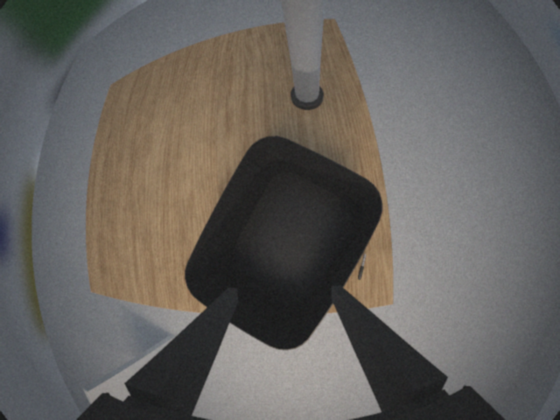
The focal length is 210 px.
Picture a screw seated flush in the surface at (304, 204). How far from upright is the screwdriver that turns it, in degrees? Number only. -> 0
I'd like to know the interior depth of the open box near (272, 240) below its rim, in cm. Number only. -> 19.8
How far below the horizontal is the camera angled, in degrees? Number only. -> 80
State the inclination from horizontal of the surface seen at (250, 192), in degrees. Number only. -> 90
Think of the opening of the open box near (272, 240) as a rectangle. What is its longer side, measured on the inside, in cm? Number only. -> 29.0
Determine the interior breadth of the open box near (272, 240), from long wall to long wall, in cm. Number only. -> 22.2
